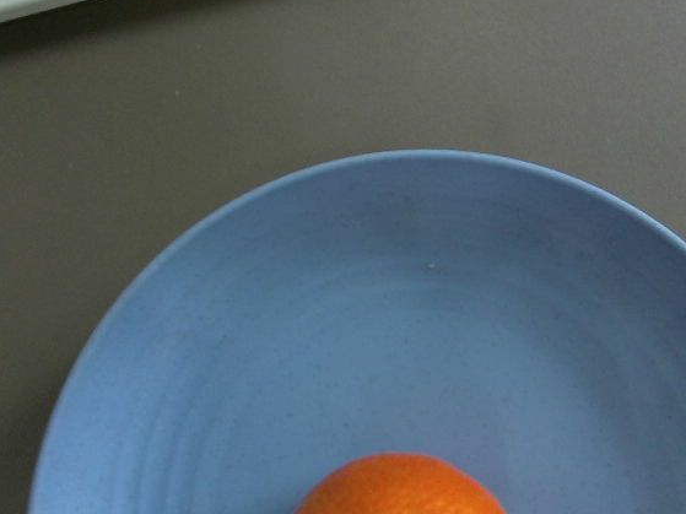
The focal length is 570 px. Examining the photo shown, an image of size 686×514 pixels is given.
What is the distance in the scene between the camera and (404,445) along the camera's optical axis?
0.605 feet

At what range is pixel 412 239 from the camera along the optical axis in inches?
7.27

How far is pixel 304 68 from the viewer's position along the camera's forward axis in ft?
0.676

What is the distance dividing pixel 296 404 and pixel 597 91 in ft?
0.496

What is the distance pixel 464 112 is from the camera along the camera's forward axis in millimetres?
201

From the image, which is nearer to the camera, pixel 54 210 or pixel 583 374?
pixel 583 374

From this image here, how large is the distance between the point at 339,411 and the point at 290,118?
0.104 metres

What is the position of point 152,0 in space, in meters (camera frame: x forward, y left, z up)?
(0.212, 0.071, 0.095)

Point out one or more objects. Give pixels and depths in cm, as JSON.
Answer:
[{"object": "orange", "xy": [401, 509], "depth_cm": 14.0}, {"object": "plate", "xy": [365, 320], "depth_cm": 19.0}]

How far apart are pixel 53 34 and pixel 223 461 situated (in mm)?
166

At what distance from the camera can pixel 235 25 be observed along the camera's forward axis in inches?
8.24

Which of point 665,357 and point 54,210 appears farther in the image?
point 54,210

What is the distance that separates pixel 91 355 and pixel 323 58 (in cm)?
12.7

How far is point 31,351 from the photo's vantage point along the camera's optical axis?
0.199m

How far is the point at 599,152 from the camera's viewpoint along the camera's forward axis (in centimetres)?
19.7

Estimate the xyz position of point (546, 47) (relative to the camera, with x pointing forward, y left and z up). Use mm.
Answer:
(202, -73, 75)

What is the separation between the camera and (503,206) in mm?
178
